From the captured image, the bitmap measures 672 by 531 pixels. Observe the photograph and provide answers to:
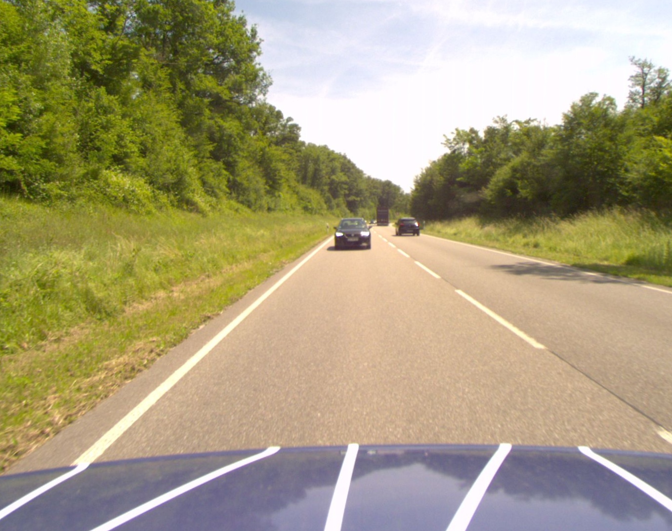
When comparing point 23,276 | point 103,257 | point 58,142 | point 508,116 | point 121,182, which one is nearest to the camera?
point 23,276

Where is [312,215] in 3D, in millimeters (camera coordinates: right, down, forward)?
(-3928, -8774, 77660)

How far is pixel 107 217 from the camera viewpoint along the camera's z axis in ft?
54.1

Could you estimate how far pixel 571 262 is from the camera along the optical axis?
1436cm

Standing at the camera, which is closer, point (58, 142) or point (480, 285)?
point (480, 285)

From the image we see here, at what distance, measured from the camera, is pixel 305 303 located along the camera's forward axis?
8939 millimetres

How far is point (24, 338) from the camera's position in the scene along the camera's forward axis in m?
5.93

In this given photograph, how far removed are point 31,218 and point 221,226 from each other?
13.9 metres

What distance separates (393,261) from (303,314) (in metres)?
8.76

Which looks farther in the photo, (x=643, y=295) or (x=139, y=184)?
(x=139, y=184)

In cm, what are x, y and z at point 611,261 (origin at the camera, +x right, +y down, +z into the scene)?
(902, -16, 1436)

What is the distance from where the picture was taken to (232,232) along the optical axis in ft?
88.6

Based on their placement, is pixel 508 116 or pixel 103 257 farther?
pixel 508 116

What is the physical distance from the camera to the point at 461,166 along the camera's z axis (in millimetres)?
49792

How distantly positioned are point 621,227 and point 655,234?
7.19ft

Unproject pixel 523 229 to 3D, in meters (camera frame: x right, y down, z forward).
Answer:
(11.50, -2.21, 26.93)

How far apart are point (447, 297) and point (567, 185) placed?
20566mm

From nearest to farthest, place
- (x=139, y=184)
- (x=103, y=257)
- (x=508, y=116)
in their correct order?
(x=103, y=257), (x=139, y=184), (x=508, y=116)

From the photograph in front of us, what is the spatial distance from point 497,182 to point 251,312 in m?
35.3

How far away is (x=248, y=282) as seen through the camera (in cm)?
1182

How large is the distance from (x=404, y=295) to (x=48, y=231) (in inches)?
392

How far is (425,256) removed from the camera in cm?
1803

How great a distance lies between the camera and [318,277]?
1258 centimetres
